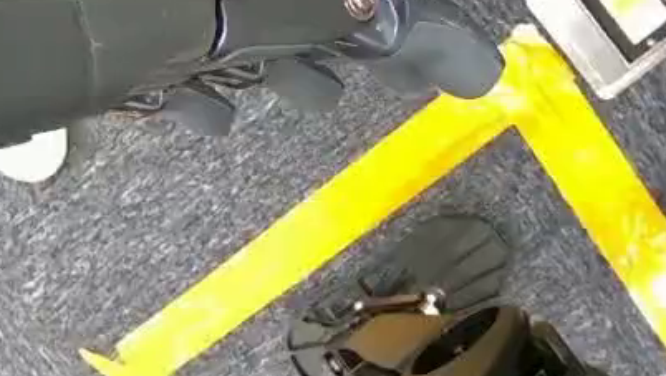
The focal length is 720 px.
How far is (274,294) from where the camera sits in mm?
742

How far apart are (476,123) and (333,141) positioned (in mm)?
138

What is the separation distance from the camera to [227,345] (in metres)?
0.759

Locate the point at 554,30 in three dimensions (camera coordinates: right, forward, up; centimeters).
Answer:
(19.8, 66.1, 13.9)

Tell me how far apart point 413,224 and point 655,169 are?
0.227 m

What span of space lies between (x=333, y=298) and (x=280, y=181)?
0.131 metres

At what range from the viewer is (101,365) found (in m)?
0.793

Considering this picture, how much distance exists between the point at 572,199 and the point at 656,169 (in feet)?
0.258

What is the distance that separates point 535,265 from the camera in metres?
0.691

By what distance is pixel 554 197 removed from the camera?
0.681 metres

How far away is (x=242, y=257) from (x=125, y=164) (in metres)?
0.158

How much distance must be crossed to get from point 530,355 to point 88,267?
2.008 ft

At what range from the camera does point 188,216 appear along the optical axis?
75.1cm

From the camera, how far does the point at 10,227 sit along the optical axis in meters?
0.793

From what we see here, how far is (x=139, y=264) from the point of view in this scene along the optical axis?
2.522 feet

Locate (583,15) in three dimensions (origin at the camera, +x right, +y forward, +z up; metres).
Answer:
(0.222, 0.654, 0.151)

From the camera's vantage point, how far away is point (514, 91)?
67.5cm

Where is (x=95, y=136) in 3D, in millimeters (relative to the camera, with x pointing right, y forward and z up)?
(-252, 764, 53)
